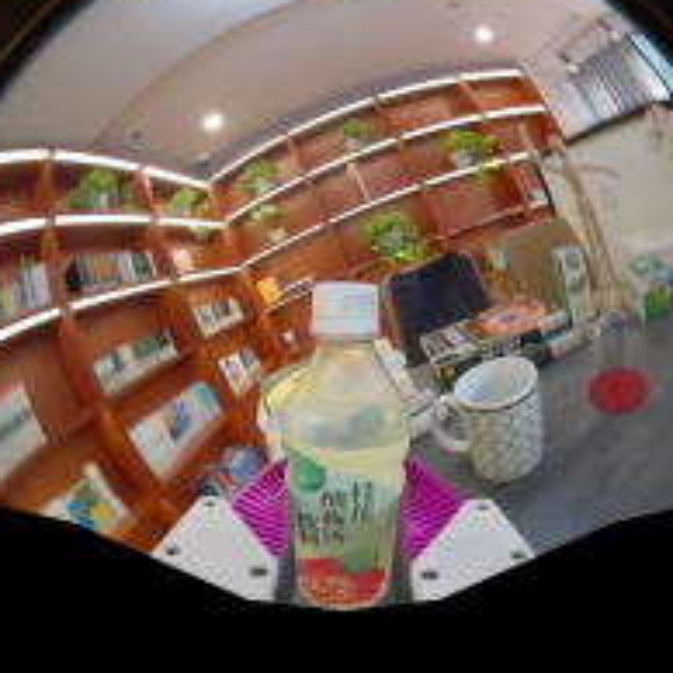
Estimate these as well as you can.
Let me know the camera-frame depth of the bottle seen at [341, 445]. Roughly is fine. 0.1 m
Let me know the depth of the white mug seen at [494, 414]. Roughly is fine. 0.2 m
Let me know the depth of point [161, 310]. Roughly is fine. 1.7 m
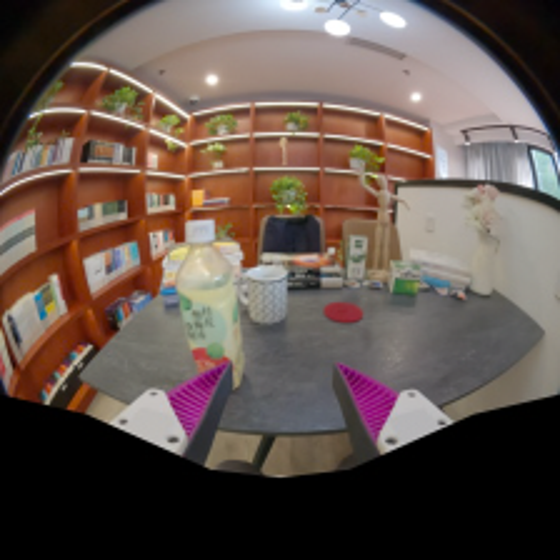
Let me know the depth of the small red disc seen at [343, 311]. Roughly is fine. 0.5 m
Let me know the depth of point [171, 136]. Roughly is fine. 1.7 m
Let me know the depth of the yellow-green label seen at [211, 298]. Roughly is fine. 0.2 m
